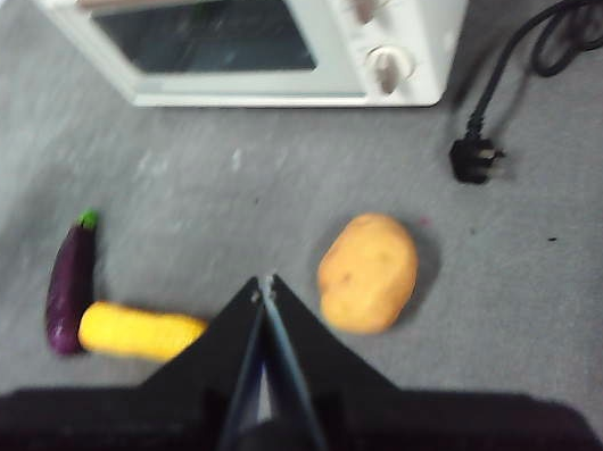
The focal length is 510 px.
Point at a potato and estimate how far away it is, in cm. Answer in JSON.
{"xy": [368, 268], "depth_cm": 35.2}
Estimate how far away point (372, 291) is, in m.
0.35
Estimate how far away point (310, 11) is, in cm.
39.8
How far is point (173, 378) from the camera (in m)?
0.08
